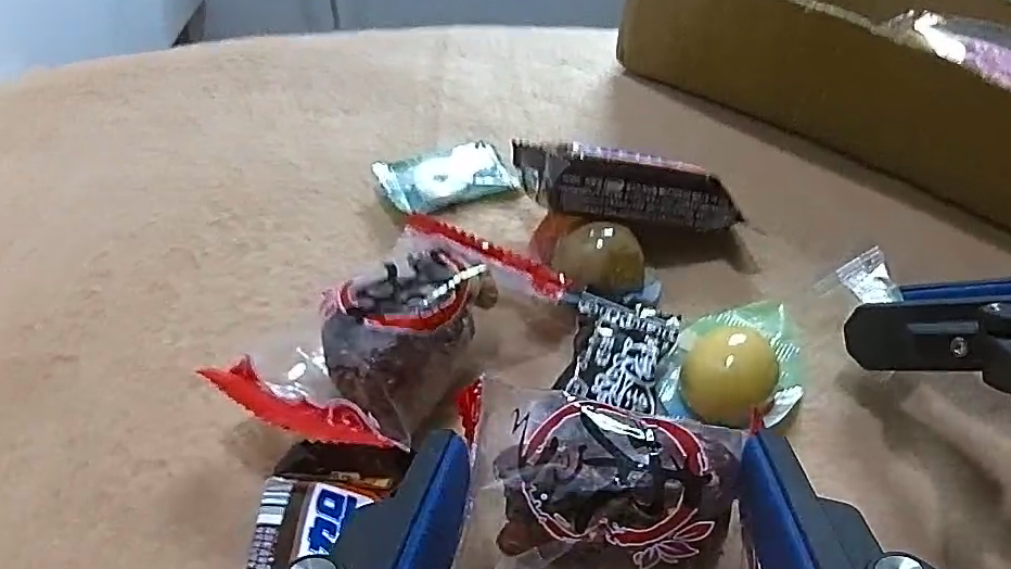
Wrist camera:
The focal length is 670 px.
quick one: does the small green packet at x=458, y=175 move right or left to get to the dark snack cake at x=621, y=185?

Right.

In the picture, would the small green packet be moved right or left to get to the cardboard box at x=754, y=9?

Right.

In terms of width, is the dark snack cake larger than 50 mm?

No.

which way does the dark snack cake move in the image to get to the cardboard box at x=754, y=9, up or down?

Up.

